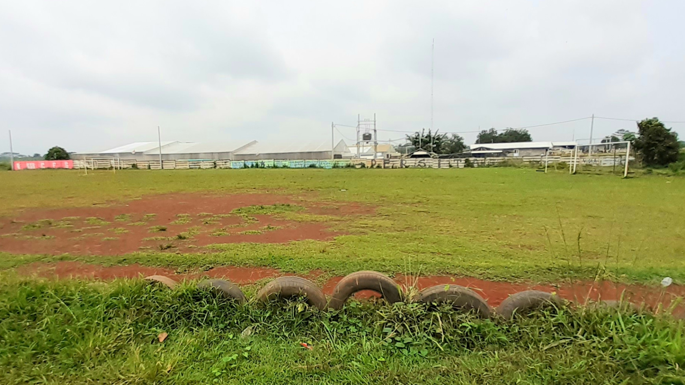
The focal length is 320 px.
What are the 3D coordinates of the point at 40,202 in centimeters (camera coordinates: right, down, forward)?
(-853, 29, 898)

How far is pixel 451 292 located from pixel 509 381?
0.65m

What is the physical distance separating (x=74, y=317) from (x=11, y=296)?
629 millimetres

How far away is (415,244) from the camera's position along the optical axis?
4.64 metres

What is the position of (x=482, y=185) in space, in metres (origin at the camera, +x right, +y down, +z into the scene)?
(5.63, -0.27, 12.79)

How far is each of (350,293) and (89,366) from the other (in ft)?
5.41

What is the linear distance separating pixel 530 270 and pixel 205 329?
3315 mm

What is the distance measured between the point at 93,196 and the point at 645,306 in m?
13.2

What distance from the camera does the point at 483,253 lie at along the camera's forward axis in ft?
13.8

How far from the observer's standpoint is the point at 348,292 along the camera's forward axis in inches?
94.9

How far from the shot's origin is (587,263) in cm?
376

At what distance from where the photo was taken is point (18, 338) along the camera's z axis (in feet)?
6.64

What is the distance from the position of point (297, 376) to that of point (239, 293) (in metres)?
0.93

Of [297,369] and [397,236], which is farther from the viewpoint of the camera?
[397,236]

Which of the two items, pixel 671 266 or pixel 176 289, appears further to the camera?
pixel 671 266

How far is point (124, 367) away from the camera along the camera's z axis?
5.97 ft

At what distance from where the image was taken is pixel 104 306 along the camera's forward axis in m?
2.31

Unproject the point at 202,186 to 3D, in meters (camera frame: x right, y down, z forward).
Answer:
(-5.80, -0.23, 13.17)

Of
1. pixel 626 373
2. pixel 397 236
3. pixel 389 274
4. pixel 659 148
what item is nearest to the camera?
pixel 626 373

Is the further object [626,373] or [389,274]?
[389,274]

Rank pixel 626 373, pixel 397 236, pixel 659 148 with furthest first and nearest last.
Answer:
pixel 659 148, pixel 397 236, pixel 626 373

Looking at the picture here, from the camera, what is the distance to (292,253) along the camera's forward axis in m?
4.29

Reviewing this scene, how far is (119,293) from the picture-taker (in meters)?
2.45
